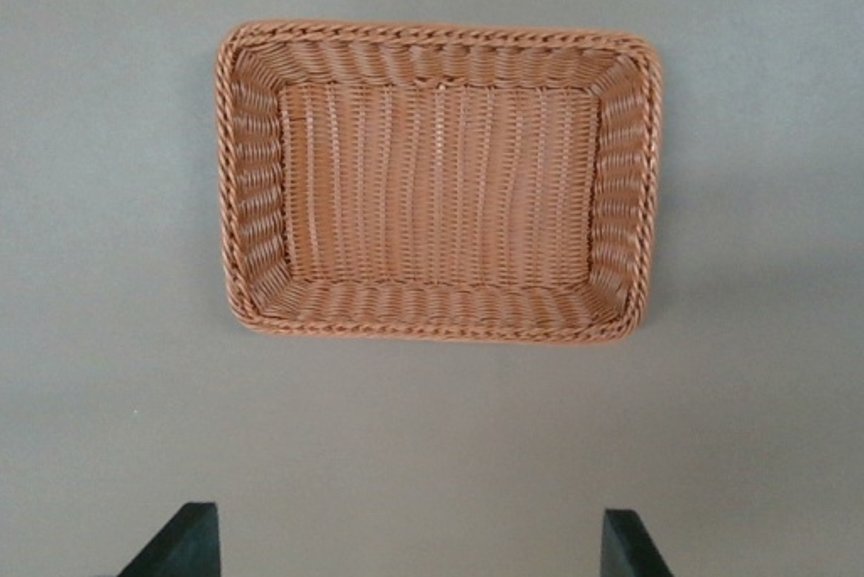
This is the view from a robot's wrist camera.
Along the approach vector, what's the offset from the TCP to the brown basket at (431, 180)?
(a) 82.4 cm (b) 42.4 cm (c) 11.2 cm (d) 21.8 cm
b
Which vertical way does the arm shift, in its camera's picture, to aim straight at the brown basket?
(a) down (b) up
b
